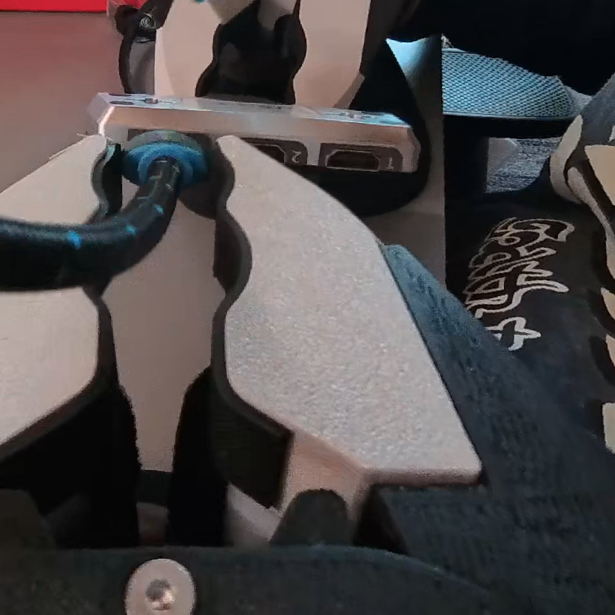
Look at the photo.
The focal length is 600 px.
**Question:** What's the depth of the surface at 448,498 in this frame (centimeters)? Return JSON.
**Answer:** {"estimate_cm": 7.0}

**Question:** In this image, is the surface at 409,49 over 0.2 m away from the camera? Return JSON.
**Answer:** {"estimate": true}

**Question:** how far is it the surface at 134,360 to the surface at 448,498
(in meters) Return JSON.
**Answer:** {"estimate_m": 0.167}

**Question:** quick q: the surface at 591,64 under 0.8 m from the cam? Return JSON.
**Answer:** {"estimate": true}

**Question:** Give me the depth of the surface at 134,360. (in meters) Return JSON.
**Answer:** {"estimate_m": 0.218}

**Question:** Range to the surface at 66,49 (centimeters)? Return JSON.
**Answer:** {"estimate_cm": 38.5}

